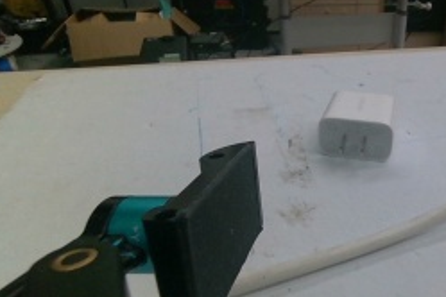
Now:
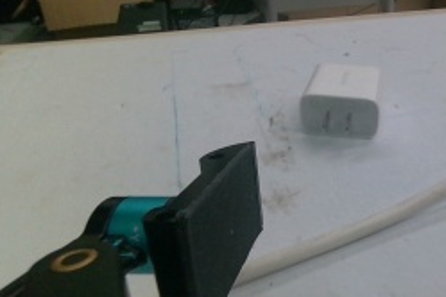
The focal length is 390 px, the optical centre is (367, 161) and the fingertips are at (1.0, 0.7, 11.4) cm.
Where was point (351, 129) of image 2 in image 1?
[366, 151]
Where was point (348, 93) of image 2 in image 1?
[364, 118]
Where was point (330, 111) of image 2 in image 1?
[346, 134]
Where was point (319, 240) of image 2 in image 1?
[335, 251]
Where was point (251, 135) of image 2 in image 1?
[271, 154]
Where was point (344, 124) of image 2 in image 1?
[360, 146]
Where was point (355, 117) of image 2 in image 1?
[370, 139]
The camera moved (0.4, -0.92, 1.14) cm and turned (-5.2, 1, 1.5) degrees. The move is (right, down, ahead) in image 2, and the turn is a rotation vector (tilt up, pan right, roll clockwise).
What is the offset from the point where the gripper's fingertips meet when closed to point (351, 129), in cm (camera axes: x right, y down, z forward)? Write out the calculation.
In image 1: (366, 151)
Lens distortion: small
Corrected for the turn = (366, 151) rotated by (5.2, -1, -1.5) degrees = (358, 116)
Parallax in y = 116 - 129 = -13 px
Pixels from centre = 116 - 161 = -45 px
Depth = (focal length · move down - pixels from centre · move ahead) / parallax = (390 · (-0.92) - (-45) · 1.14) / (-13) = (-358.8 - (-51.3)) / (-13) = -307.5 / (-13) = 23.7 cm
Right of the camera = (x - centre x) · depth / focal length = (351 - 367) · 23.7 / 390 = -1.0 cm
Down from the camera = (y - centre y) · depth / focal length = (129 - 161) · 23.7 / 390 = -1.9 cm
From the fingertips = (right, down, depth) - fingertips = (-1.0, -1.9, 23.7) - (1.0, 0.7, 11.4) = (-2.0, -2.6, 12.3) cm
If I closed now, would that point be between the fingertips? no
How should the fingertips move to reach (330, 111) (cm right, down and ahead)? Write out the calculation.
In image 1: (346, 134)
Lens distortion: small
Corrected for the turn = (346, 134) rotated by (5.2, -1, -1.5) degrees = (338, 99)
Parallax in y = 99 - 111 = -12 px
Pixels from centre = 99 - 161 = -62 px
Depth = (focal length · move down - pixels from centre · move ahead) / parallax = (390 · (-0.92) - (-62) · 1.14) / (-12) = (-358.8 - (-70.68)) / (-12) = -288.12 / (-12) = 24.0 cm
Right of the camera = (x - centre x) · depth / focal length = (330 - 367) · 24.0 / 390 = -2.3 cm
Down from the camera = (y - centre y) · depth / focal length = (111 - 161) · 24.0 / 390 = -3.1 cm
From the fingertips = (right, down, depth) - fingertips = (-2.3, -3.1, 24.0) - (1.0, 0.7, 11.4) = (-3.3, -3.8, 12.6) cm
If I closed now, would that point be between the fingertips? no
